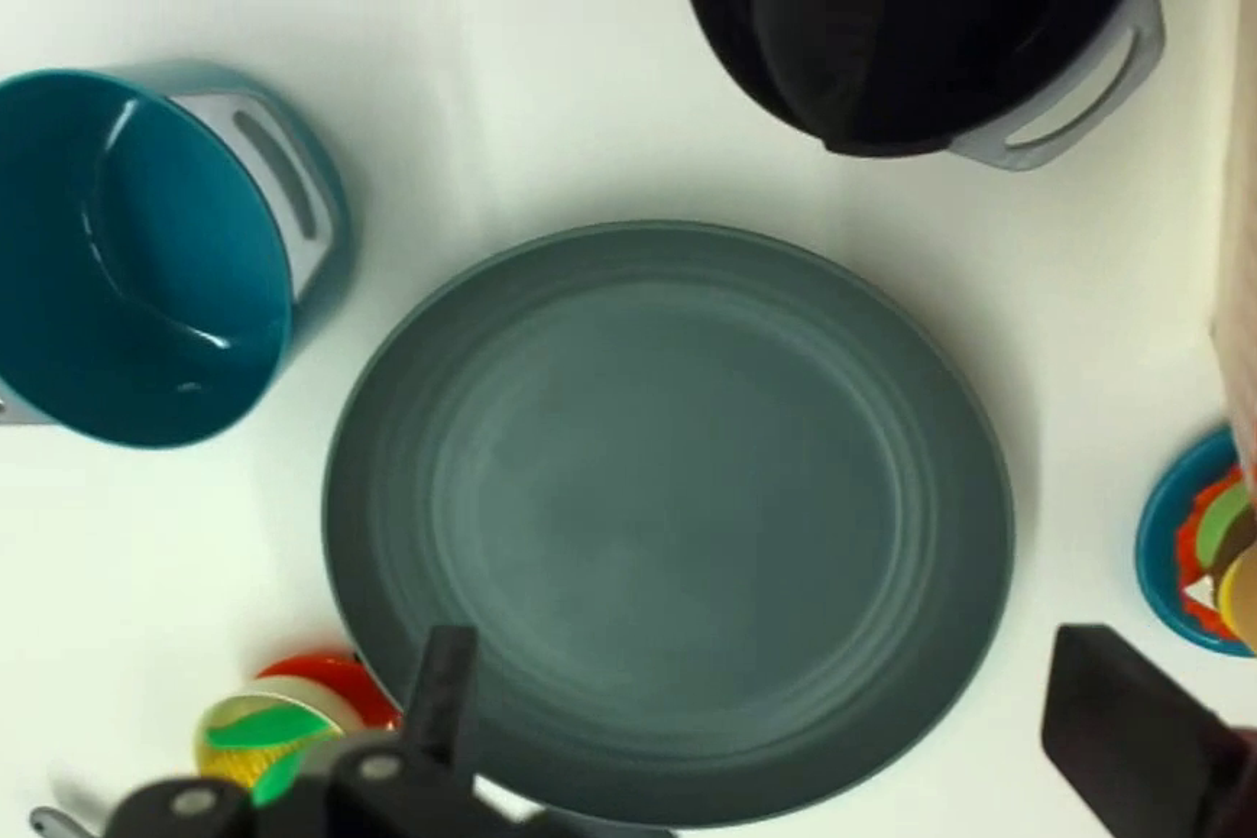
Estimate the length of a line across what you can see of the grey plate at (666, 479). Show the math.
Real span ≈ 25.1 cm
Edges: (424, 301), (916, 742)
Span in the image = sqrt((916 - 424)^2 + (742 - 301)^2) = 661 px
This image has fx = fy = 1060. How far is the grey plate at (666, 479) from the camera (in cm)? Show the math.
Depth = focal length * real span / span in the image = 1060 * 25.1 / 661 = 40.3 cm
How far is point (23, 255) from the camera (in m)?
0.36
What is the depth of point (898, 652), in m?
0.41
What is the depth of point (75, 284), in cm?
38.4
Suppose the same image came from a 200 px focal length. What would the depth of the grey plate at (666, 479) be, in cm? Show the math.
Depth = focal length * real span / span in the image = 200 * 25.1 / 661 = 7.6 cm
